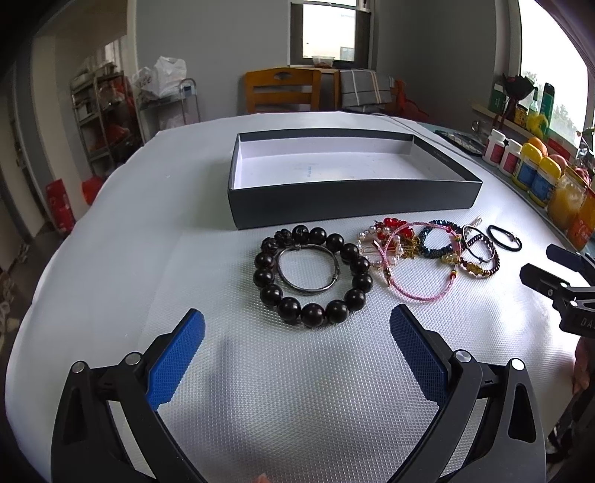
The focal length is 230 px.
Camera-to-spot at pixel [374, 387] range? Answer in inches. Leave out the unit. 4.2
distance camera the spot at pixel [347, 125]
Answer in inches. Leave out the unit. 18.9
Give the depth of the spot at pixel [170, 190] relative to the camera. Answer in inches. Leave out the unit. 10.3
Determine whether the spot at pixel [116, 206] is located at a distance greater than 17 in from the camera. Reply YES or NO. NO
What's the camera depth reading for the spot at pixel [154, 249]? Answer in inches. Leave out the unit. 7.3
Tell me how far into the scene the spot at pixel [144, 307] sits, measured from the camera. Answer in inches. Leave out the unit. 5.6
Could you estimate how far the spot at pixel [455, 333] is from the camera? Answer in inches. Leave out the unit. 4.9
